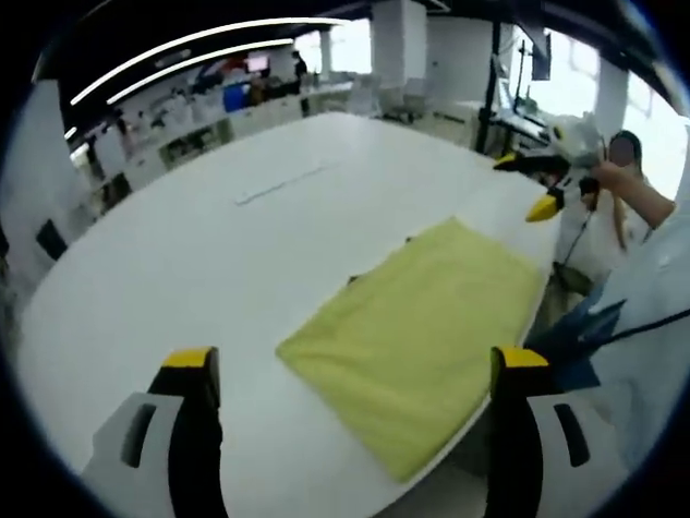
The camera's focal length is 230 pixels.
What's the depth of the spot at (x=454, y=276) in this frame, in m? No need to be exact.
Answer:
0.31 m
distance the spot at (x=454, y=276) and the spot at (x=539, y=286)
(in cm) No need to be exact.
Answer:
16 cm
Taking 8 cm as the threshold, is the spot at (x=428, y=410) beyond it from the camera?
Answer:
yep
